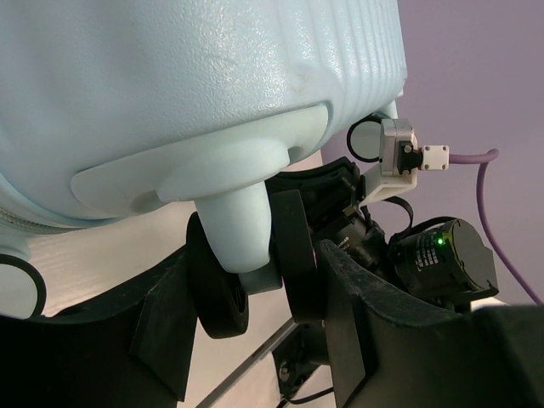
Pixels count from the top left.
Give the depth of the spot at pixel <327, 214> relative to the camera. (in centimeters) Round it. Tell me briefly. Answer: It's about 28 cm away.
In this picture, how far from the camera is the spot at pixel <355, 167>? (in centimeters) Round it. Tell me briefly. Answer: Looks like 30 cm.
Tell me the distance between the camera and the spot at pixel <472, 264>. (in centimeters) Round it. Tell me briefly. Answer: 25 cm from the camera.
Let me know whether the spot at pixel <472, 126> is farther from the camera than 200 cm. Answer: No
